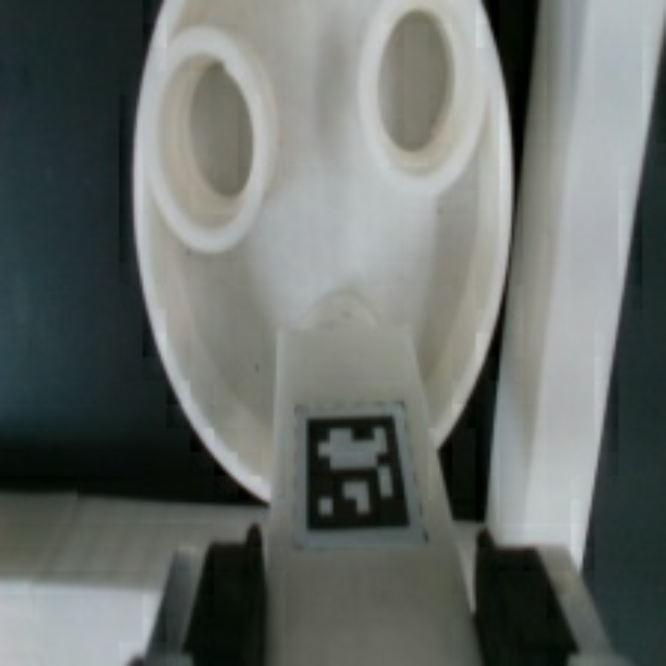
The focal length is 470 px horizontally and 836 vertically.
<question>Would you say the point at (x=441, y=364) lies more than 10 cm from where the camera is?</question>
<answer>yes</answer>
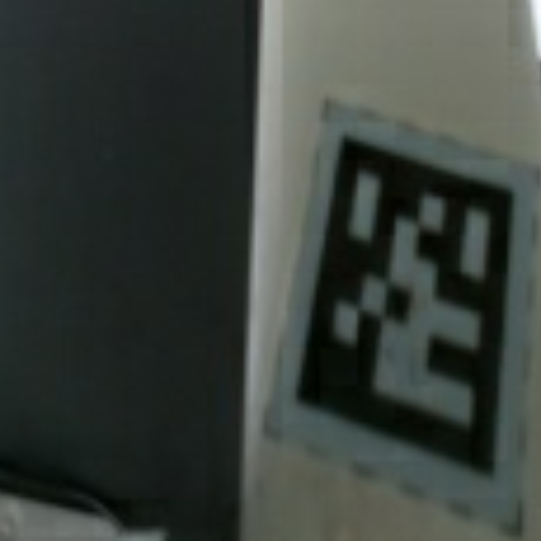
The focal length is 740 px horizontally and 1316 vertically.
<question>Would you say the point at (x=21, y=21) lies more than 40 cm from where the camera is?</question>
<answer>no</answer>
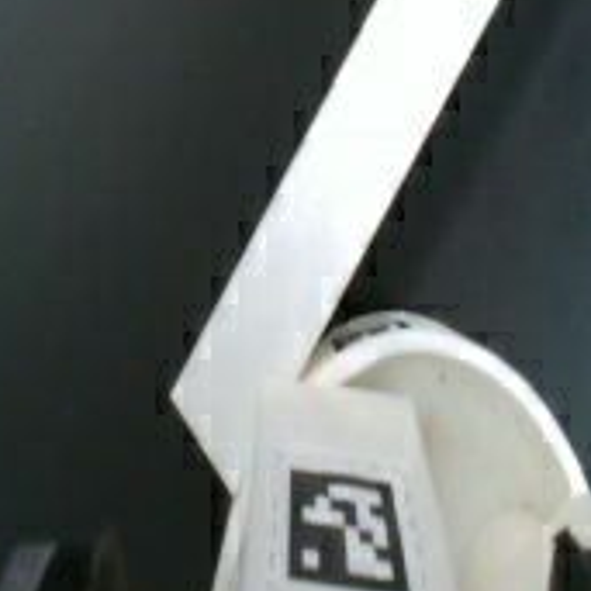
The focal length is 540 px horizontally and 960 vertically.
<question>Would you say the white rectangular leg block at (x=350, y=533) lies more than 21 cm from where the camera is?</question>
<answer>no</answer>
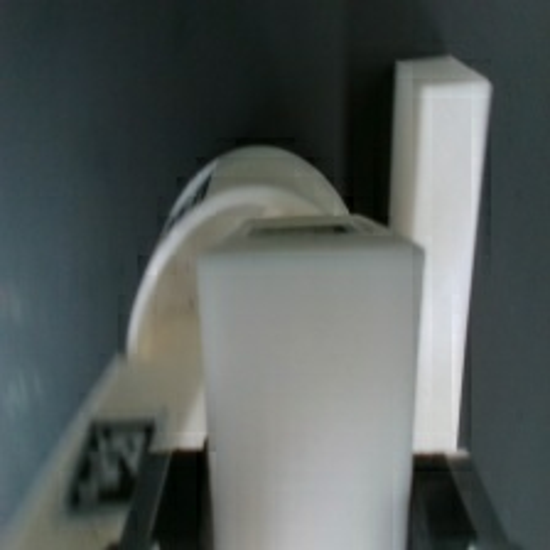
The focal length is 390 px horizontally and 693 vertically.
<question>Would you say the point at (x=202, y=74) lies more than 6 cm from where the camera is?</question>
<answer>yes</answer>
